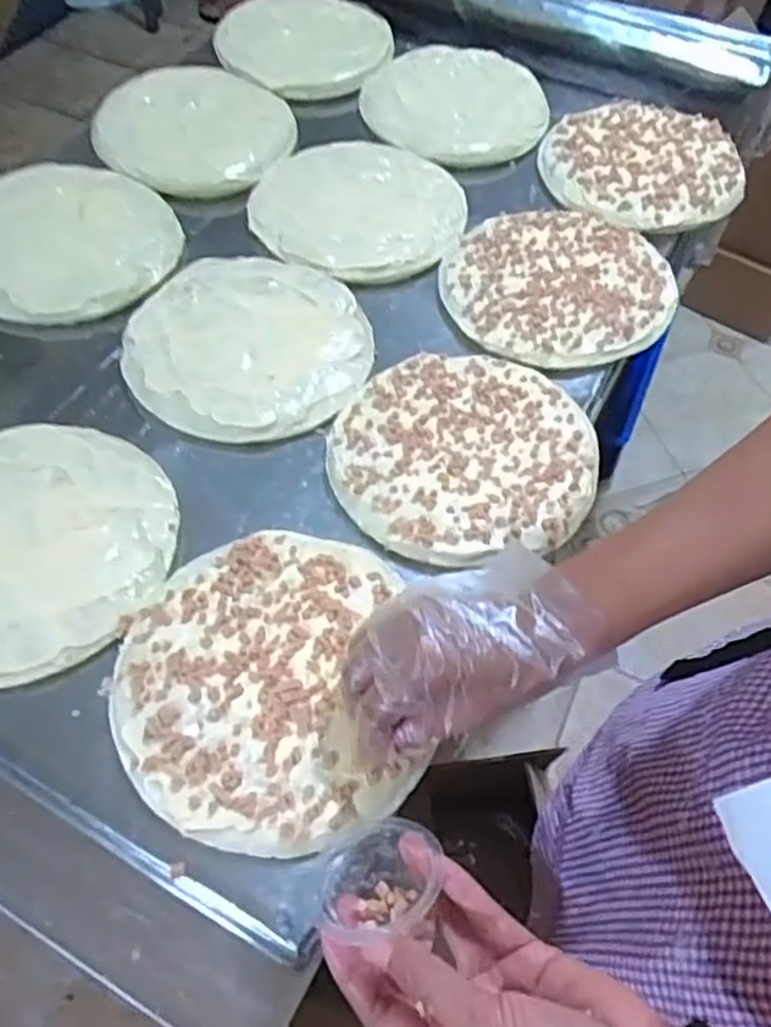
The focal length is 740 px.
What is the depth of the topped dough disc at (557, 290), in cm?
66.8
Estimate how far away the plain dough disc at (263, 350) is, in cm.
61.5
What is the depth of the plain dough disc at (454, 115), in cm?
81.2
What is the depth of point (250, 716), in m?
0.44
